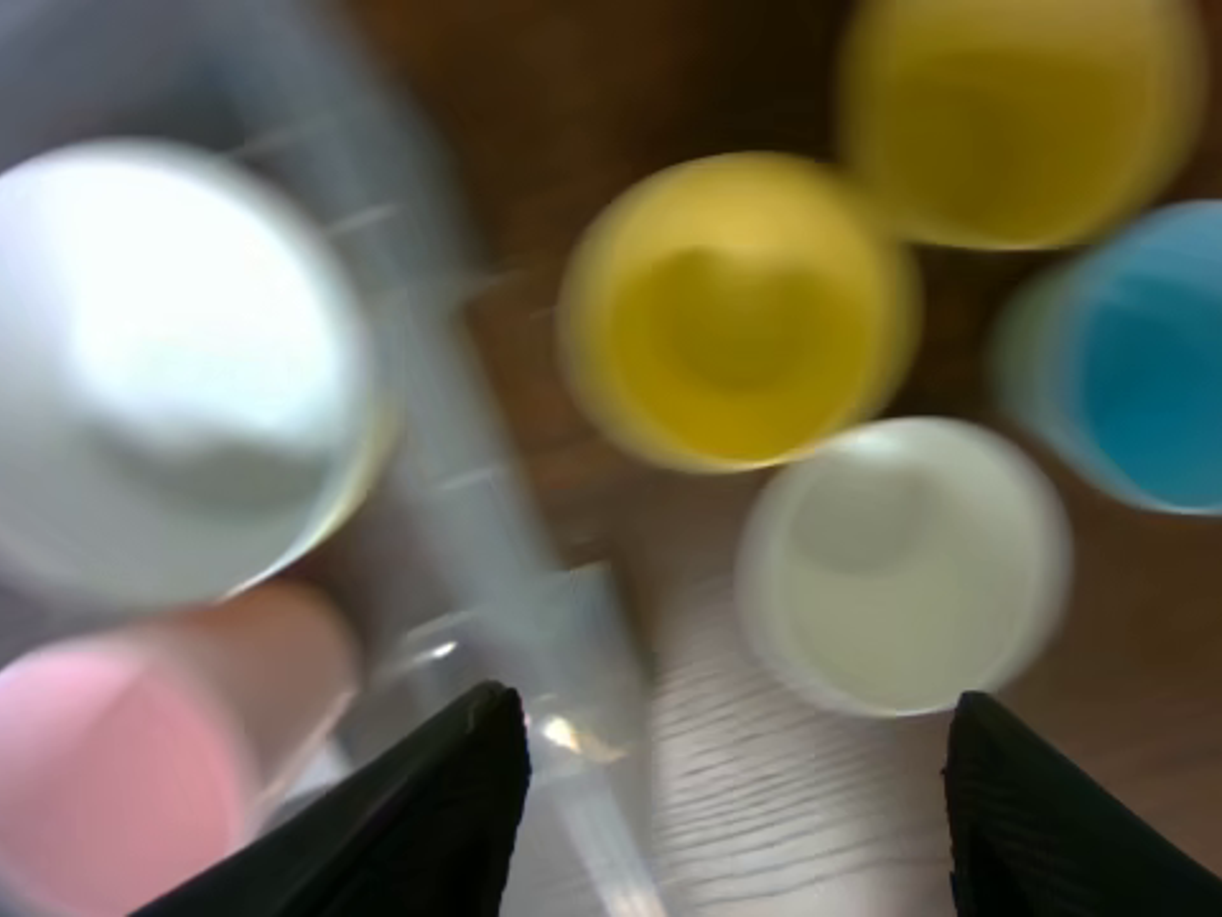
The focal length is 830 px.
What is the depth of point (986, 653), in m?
0.215
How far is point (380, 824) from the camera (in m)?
0.062
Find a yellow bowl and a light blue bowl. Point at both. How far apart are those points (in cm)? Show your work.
Yellow bowl: pixel (742, 322), depth: about 26.1 cm
Light blue bowl: pixel (1187, 352), depth: about 23.2 cm
Offset across the image: about 12.6 cm
Depth offset = 26.1 - 23.2 = 2.9 cm
Total distance = sqrt(offset across the image^2 + depth offset^2) = sqrt(12.6^2 + 2.9^2) = 12.9 cm
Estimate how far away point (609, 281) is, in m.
0.205
